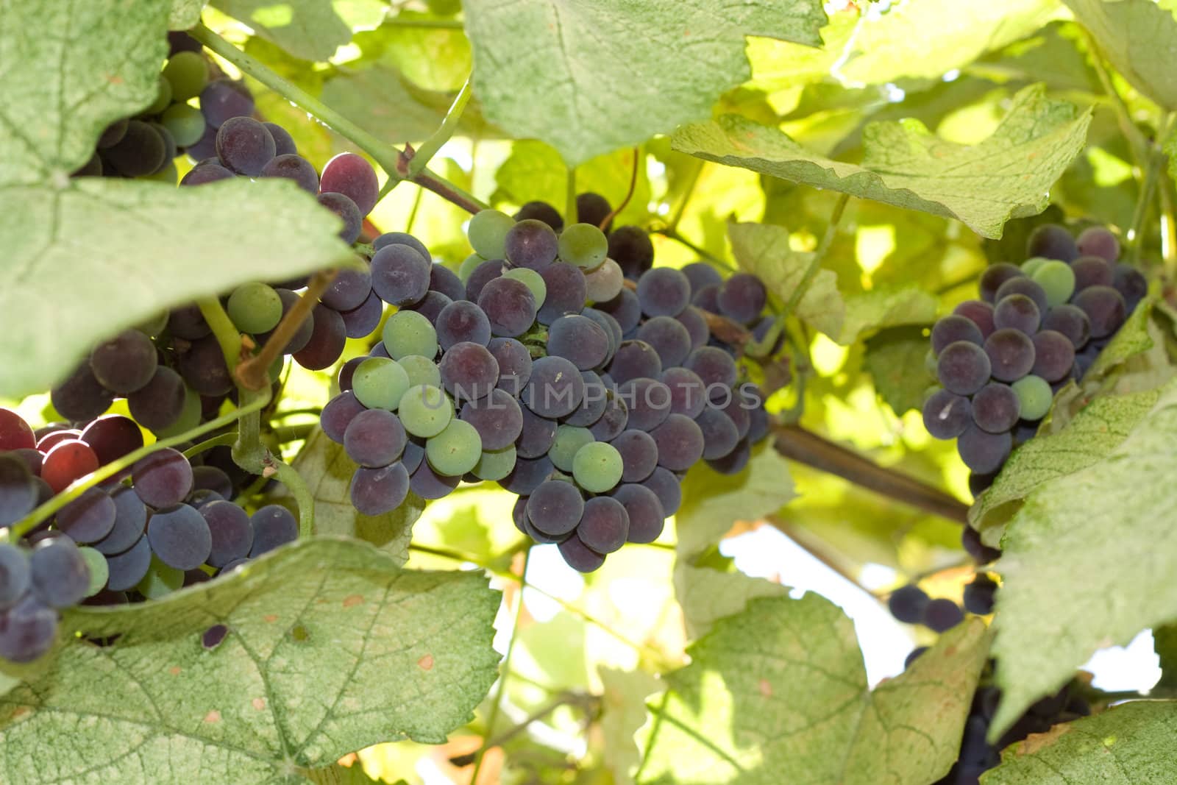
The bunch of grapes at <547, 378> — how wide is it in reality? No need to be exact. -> ~12 centimetres
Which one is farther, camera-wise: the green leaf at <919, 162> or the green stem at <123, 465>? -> the green leaf
